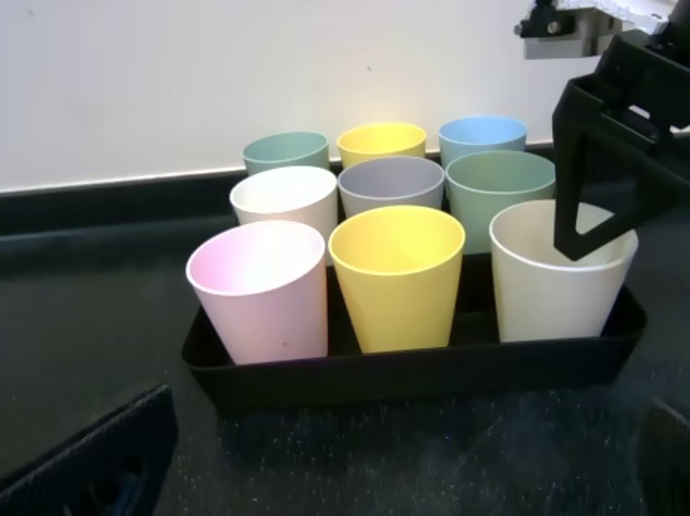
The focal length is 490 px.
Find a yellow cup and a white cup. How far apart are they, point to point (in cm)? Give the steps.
Yellow cup: pixel (395, 246), depth ~ 29.7 cm
White cup: pixel (556, 292), depth ~ 24.3 cm
Gap across the image ~ 8.3 cm
Depth gap = 29.7 - 24.3 = 5.4 cm
Straight-line distance = sqrt(gap across the image**2 + depth gap**2) = sqrt(8.3**2 + 5.4**2) = 9.9 cm
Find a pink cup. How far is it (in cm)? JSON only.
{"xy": [256, 266], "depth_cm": 29.4}
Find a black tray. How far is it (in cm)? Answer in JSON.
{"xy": [482, 365], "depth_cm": 26.4}
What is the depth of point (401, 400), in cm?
28.5
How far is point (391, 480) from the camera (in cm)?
24.3
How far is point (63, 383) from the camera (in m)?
0.32
